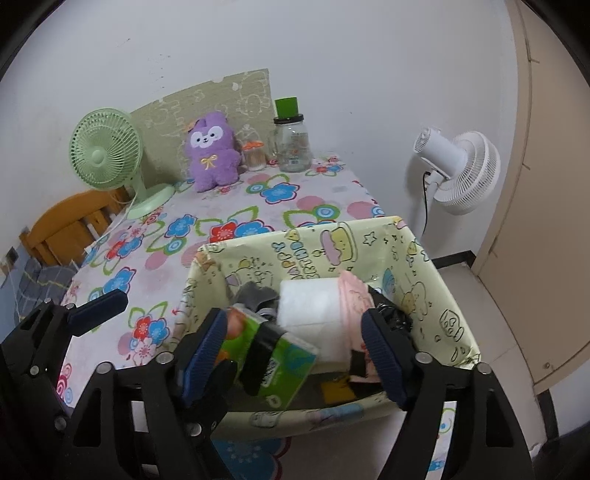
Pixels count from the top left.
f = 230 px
depth from camera for point (x=201, y=68)
Use cm.
43.2
depth from camera for point (x=149, y=235)
Use cm.
42.9
depth from camera for point (x=452, y=129)
Use cm.
58.6
